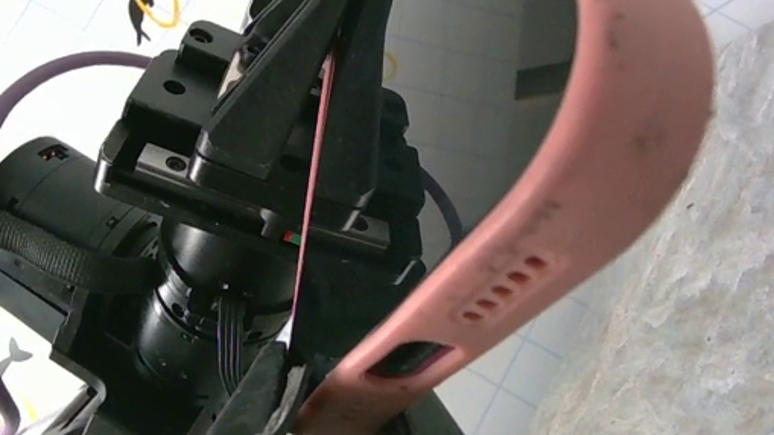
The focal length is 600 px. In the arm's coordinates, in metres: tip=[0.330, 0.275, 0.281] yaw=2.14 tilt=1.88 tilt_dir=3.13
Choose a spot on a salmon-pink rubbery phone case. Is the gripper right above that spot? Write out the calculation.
Salmon-pink rubbery phone case: pixel (605, 95)
Spot straight below the gripper: below the image
Gap right in the image ≈ 0.033 m
Gap up in the image ≈ -0.062 m (measured in the arm's xy plane; from this camera angle, the point appears above the landing spot)
Image right, in the arm's axes = (cos(yaw), sin(yaw)) = (cos(2.14), sin(2.14)) = (-0.539, 0.842)
Image up, in the arm's axes = (-sin(yaw), cos(yaw)) = (-0.842, -0.539)
Move = gap right × image right + gap up × image up = 0.033 × (-0.539, 0.842) + (-0.062) × (-0.842, -0.539) = (0.034, 0.061) m
Target = tip + move = (0.330, 0.275) + (0.034, 0.061) = (0.364, 0.336) m
Length of the move = √(0.034² + 0.061²) = 0.070 m
Lined up (within 0.02 m)? 0.070 ≥ 0.02, so no
